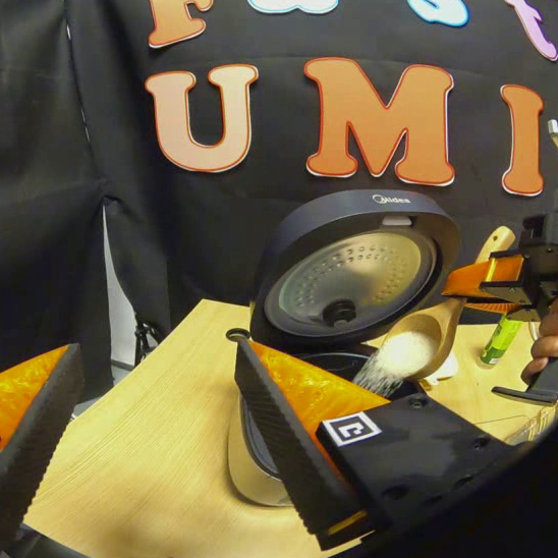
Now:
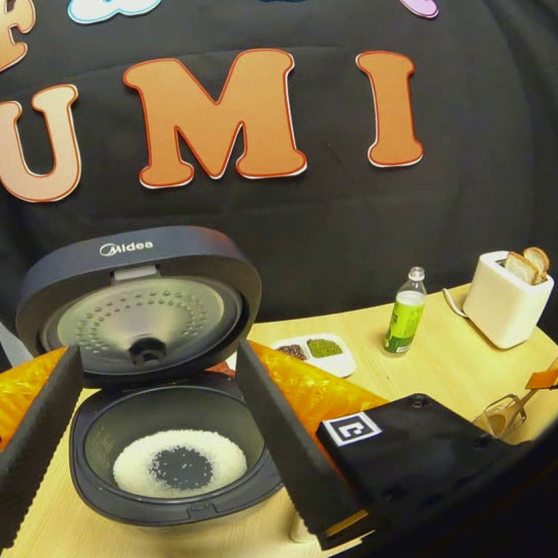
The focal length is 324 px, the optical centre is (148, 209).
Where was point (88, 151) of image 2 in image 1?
[259, 130]
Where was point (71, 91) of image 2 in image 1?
[252, 71]
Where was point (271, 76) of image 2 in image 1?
[434, 92]
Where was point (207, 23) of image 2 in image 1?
[378, 33]
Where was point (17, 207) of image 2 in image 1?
[169, 174]
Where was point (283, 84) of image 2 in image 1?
[443, 100]
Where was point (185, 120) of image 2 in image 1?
[357, 118]
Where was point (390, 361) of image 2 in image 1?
[481, 371]
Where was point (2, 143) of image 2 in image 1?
[168, 110]
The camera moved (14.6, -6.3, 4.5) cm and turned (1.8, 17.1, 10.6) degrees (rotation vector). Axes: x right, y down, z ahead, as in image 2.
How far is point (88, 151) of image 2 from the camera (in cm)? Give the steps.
In image 1: (259, 130)
Lens distortion: too large to triangulate
Depth by eye: about 75.1 cm
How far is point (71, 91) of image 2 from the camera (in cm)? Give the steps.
In image 1: (252, 71)
Lens distortion: too large to triangulate
Depth by eye: about 72.1 cm
